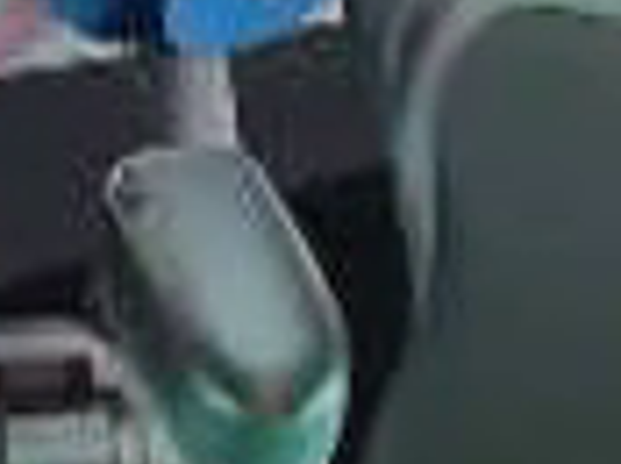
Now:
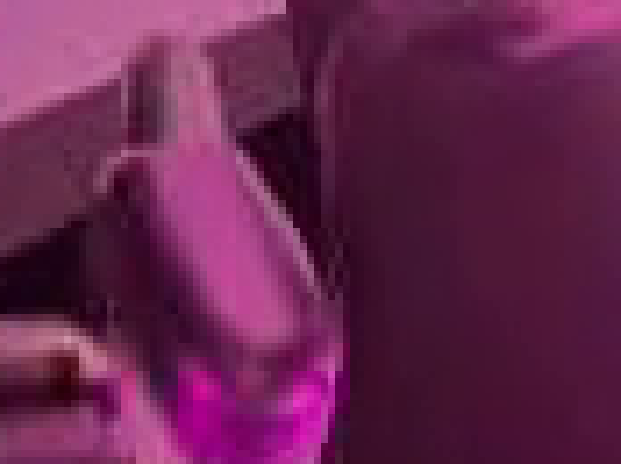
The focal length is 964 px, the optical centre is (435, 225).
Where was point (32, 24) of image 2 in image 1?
out of view
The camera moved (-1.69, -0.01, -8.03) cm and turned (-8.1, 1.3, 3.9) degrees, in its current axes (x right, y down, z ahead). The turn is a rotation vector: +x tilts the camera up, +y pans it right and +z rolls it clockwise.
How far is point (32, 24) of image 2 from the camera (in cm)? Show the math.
In image 1: out of view, so can't triangulate
Estimated depth ≈ 16.9 cm
